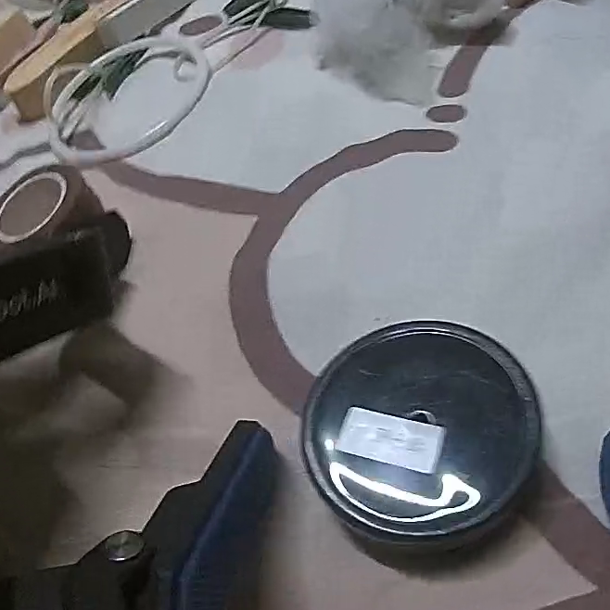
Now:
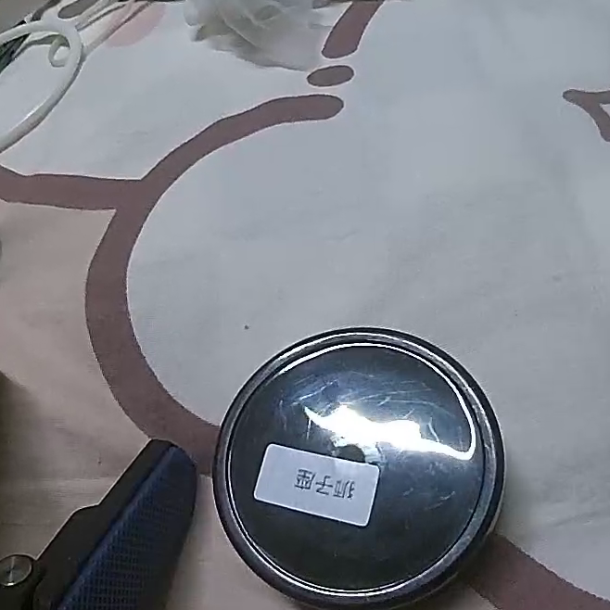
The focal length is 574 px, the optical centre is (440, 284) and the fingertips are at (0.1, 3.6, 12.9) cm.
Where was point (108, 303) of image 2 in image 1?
[250, 294]
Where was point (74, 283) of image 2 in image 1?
[218, 276]
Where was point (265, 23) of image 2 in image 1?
[387, 62]
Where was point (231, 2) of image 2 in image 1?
[356, 41]
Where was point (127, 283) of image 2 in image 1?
[268, 278]
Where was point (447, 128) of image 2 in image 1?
[546, 167]
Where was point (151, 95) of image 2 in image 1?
[282, 117]
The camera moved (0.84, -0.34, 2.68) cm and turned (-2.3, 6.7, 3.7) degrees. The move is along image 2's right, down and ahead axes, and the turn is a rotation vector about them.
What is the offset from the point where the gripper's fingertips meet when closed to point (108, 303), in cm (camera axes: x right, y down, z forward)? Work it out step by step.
Match in image 1: (250, 294)
Lens distortion: too large to triangulate
Estimated depth ≈ 11.6 cm
Right of the camera ≈ -7.7 cm
Down from the camera ≈ 0.4 cm
Offset = (right, down, depth) − fingertips = (-7.7, 0.4, 11.6) − (0.1, 3.6, 12.9) = (-7.8, -3.2, -1.3) cm
Between the fingers? no
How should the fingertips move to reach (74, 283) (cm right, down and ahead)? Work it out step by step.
Match in image 1: (218, 276)
Lens distortion: too large to triangulate
Estimated depth ≈ 12.0 cm
Right of the camera ≈ -9.0 cm
Down from the camera ≈ 0.0 cm
Offset = (right, down, depth) − fingertips = (-9.0, 0.0, 12.0) − (0.1, 3.6, 12.9) = (-9.1, -3.6, -0.9) cm
Between the fingers? no
